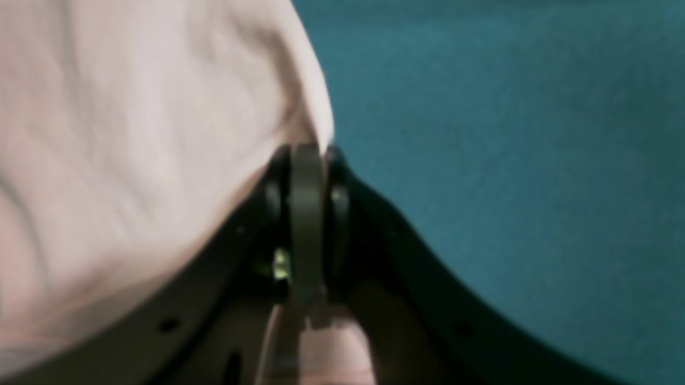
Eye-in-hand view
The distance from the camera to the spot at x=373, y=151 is 158 millimetres.
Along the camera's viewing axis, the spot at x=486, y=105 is 149 millimetres out.
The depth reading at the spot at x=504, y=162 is 148 millimetres.
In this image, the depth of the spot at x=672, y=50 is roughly 137 millimetres.
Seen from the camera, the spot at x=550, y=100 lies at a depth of 145 millimetres.
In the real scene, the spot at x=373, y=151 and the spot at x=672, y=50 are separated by 110 millimetres, point to point.
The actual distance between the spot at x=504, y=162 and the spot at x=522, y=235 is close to 29 millimetres.
